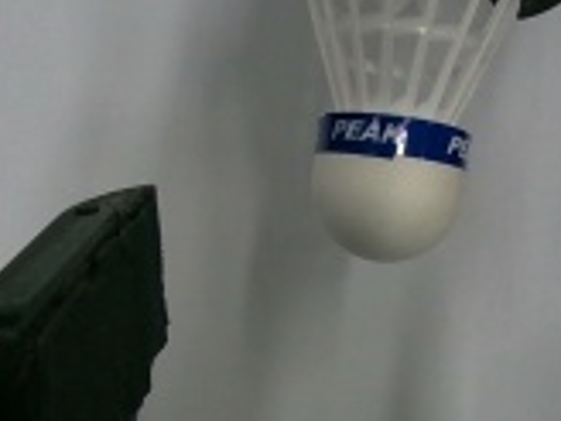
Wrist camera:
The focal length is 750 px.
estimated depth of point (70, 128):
0.23 m
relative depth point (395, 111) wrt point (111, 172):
-0.12 m
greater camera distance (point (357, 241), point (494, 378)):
point (494, 378)
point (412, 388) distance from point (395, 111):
0.11 m
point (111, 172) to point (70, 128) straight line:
0.02 m
